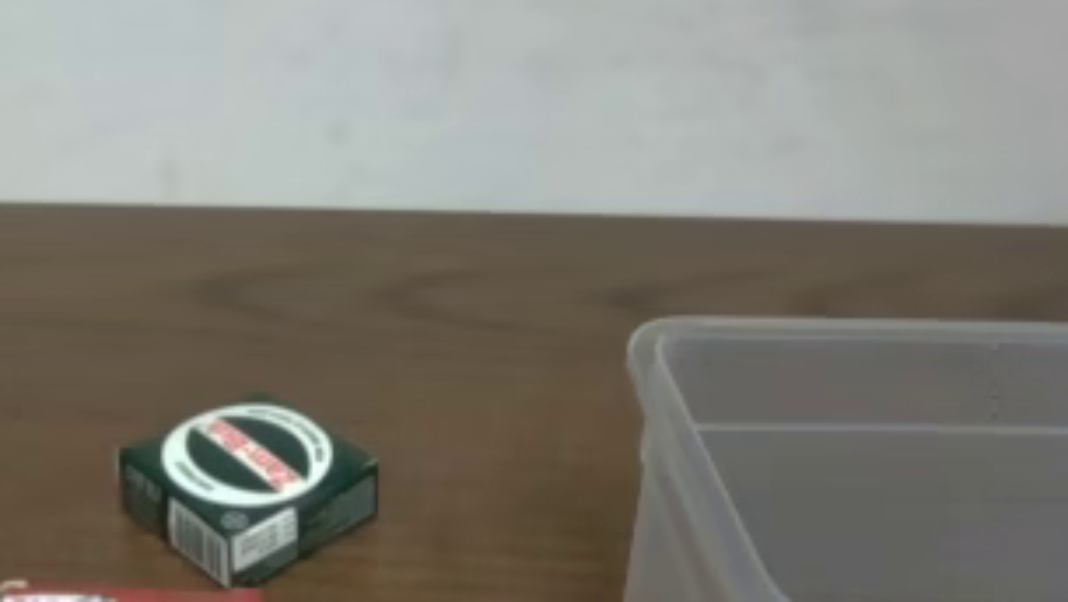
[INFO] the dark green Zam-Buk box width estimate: 68 millimetres
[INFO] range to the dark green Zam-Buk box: 363 millimetres
